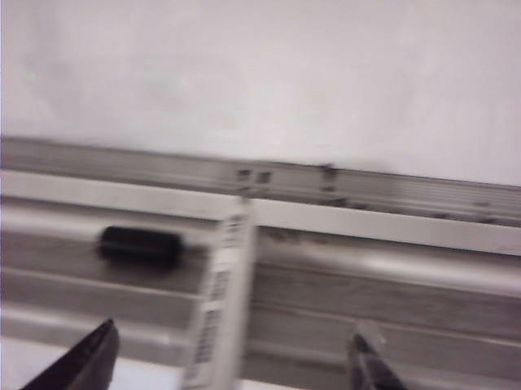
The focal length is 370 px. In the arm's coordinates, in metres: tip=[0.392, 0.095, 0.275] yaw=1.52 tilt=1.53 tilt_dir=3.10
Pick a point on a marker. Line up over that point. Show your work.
Marker: pixel (221, 301)
Spot straight below the gripper: (234, 343)
Error right in the image ≈ -0.003 m
Error up in the image ≈ 0.008 m
Image right, in the arm's axes = (cos(yaw), sin(yaw)) = (cos(1.52), sin(1.52)) = (0.051, 0.999)
Image up, in the arm's axes = (-sin(yaw), cos(yaw)) = (-0.999, 0.051)
Move = error right × image right + error up × image up = -0.003 × (0.051, 0.999) + 0.008 × (-0.999, 0.051) = (-0.008, -0.003) m
Target = tip + move = (0.392, 0.095) + (-0.008, -0.003) = (0.384, 0.092) m
Length of the move = √((-0.008)² + (-0.003)²) = 0.009 m
Lined up to begin with (within 0.02 m)? 0.009 < 0.02, so yes
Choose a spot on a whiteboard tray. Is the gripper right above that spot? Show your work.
Whiteboard tray: pixel (391, 283)
Spot straight below the gripper: (234, 343)
Error right in the image ≈ 0.059 m
Error up in the image ≈ 0.038 m
Image right, in the arm's axes = (cos(yaw), sin(yaw)) = (cos(1.52), sin(1.52)) = (0.051, 0.999)
Image up, in the arm's axes = (-sin(yaw), cos(yaw)) = (-0.999, 0.051)
Move = error right × image right + error up × image up = 0.059 × (0.051, 0.999) + 0.038 × (-0.999, 0.051) = (-0.035, 0.061) m
Target = tip + move = (0.392, 0.095) + (-0.035, 0.061) = (0.357, 0.156) m
Length of the move = √((-0.035)² + 0.061²) = 0.070 m
Lined up (within 0.02 m)? 0.070 ≥ 0.02, so no
